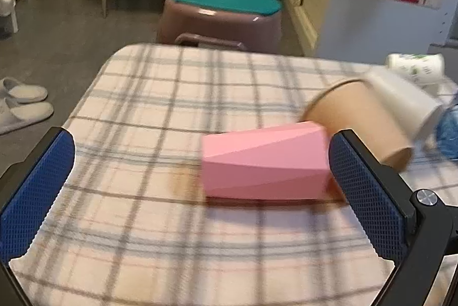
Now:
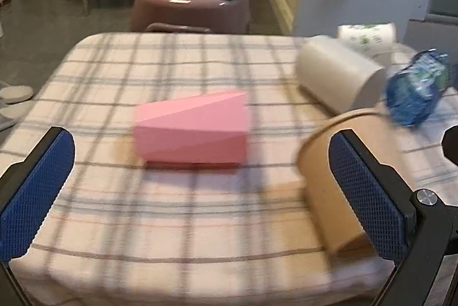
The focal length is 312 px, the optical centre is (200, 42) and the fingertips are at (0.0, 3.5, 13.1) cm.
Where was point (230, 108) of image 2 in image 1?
[307, 143]
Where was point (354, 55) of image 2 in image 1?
[413, 89]
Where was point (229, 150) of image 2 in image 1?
[305, 187]
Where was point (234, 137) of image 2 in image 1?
[314, 174]
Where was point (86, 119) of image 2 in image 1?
[133, 144]
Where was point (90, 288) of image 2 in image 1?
out of view
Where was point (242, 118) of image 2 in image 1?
[320, 154]
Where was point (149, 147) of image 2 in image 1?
[215, 182]
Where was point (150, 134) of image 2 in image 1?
[216, 168]
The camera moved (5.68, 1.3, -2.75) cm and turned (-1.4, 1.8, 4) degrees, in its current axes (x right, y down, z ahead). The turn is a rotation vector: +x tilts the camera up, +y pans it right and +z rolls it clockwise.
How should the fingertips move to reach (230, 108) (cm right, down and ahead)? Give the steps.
Same point in image 1: (307, 143)
Lens distortion: too large to triangulate
Estimated depth: about 25.0 cm
Right of the camera = (x - centre x) * depth / focal length = (230 - 200) * 25.0 / 312 = 2.4 cm
Down from the camera = (y - centre y) * depth / focal length = (108 - 42) * 25.0 / 312 = 5.3 cm
Offset = (right, down, depth) - fingertips = (2.4, 5.3, 25.0) - (0.0, 3.5, 13.1) = (2.4, 1.8, 11.9) cm
Would the fingertips close on that exact spot? no
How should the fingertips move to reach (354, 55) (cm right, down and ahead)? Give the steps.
Same point in image 1: (413, 89)
Lens distortion: too large to triangulate
Estimated depth: about 31.8 cm
Right of the camera: about 17.2 cm
Down from the camera: about 1.4 cm
Offset = (right, down, depth) - fingertips = (17.2, 1.4, 31.8) - (0.0, 3.5, 13.1) = (17.2, -2.1, 18.7) cm
Would the fingertips close on that exact spot? no
